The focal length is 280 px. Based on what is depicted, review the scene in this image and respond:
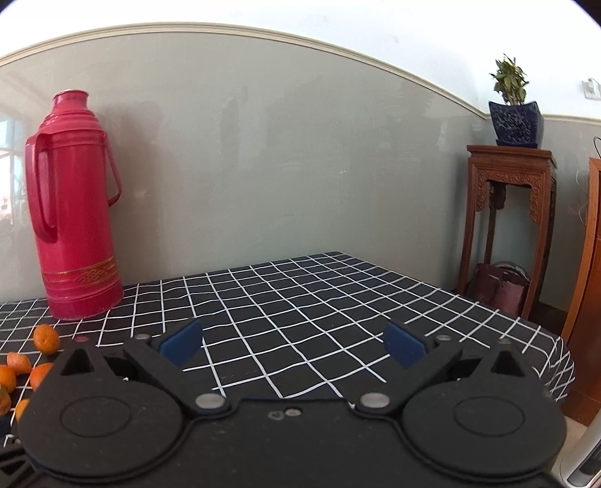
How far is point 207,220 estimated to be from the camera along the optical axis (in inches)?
21.19

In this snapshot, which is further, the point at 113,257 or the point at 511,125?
the point at 511,125

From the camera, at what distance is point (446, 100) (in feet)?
2.672

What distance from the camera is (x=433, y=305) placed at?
1.219 feet

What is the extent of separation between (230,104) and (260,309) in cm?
41.3

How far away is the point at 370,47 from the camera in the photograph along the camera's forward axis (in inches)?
25.22

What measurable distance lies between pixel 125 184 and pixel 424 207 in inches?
33.33

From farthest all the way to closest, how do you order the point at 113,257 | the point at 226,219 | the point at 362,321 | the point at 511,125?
the point at 511,125 > the point at 226,219 > the point at 113,257 > the point at 362,321

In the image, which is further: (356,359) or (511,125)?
(511,125)

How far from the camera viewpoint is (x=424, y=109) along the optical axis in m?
0.763

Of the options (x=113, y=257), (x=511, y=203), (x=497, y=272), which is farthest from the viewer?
(x=511, y=203)

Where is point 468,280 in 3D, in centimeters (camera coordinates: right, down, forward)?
(62.9, 9.6, 86.4)

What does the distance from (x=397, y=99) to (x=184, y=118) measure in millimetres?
607

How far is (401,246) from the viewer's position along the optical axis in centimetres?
81.9

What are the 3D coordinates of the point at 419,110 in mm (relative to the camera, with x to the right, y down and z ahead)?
(409, -468, 756)

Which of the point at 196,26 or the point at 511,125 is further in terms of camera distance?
the point at 511,125

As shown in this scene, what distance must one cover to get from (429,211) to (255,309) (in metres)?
0.733

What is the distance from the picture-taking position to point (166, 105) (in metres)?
0.449

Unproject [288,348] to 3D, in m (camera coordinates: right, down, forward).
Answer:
(-0.006, 0.103, 0.295)

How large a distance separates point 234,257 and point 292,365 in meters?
0.354

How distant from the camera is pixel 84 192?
31.2cm

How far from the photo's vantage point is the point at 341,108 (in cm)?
62.6

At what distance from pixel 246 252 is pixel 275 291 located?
6.71 inches
